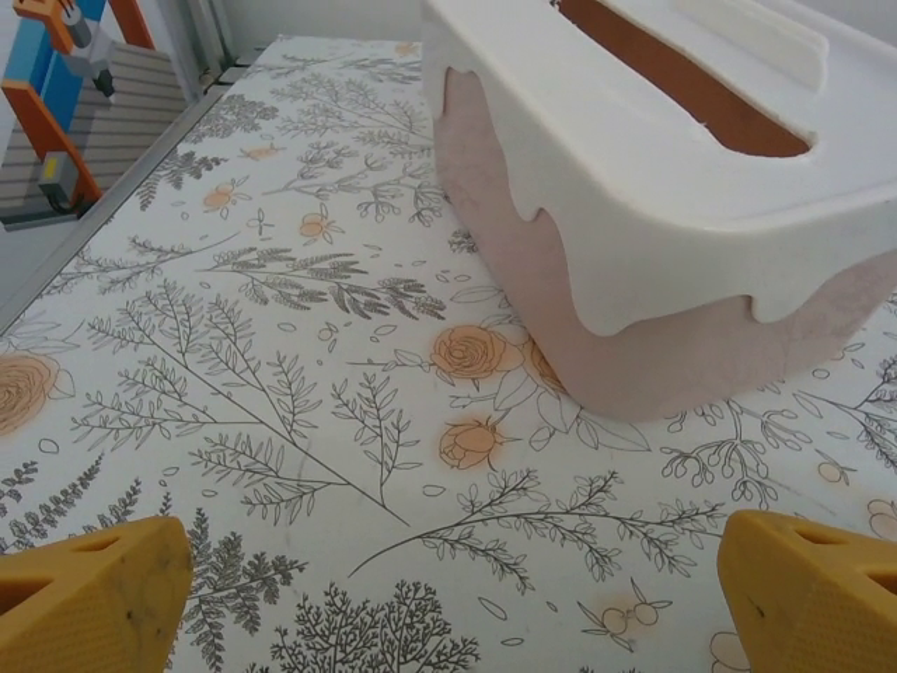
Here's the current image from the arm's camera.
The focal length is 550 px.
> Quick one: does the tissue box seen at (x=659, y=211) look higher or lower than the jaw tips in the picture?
Higher.
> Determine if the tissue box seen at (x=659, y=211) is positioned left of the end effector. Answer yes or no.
No.
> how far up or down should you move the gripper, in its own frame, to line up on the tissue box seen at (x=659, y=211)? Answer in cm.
Up by 4 centimeters.
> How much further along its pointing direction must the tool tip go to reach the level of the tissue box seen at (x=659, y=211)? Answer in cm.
5 centimeters.
